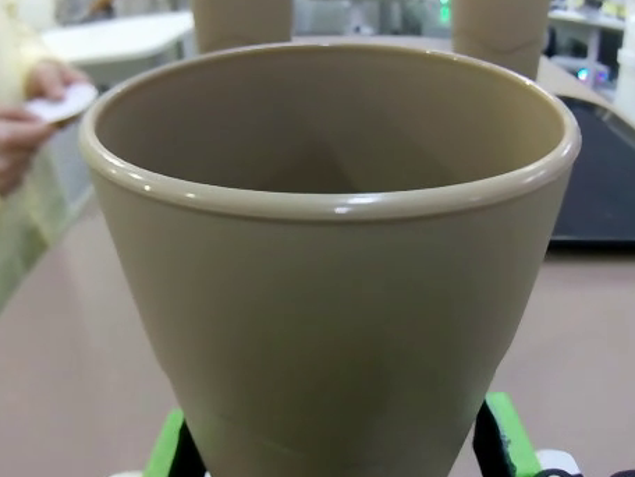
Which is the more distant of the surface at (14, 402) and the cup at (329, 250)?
surface at (14, 402)

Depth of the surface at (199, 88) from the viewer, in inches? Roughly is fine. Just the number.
4

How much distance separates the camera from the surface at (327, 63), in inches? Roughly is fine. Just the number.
4

